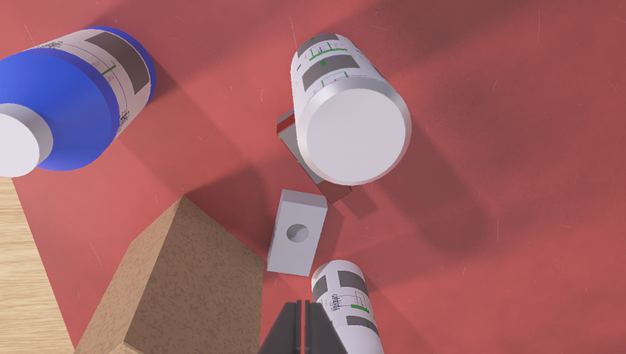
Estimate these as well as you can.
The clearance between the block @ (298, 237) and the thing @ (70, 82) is 0.121 m.
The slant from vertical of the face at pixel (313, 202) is 1°.
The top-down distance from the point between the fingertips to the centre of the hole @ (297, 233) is 0.114 m.
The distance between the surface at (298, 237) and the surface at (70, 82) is 0.209 m.
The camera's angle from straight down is 27°.
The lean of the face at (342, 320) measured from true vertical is 0°.
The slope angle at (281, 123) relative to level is 90°.
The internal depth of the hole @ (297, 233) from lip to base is 0.010 m.
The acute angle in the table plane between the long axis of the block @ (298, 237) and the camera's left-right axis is 77°.
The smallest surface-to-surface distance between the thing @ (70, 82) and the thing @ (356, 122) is 0.095 m.
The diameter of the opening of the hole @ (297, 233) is 0.018 m.
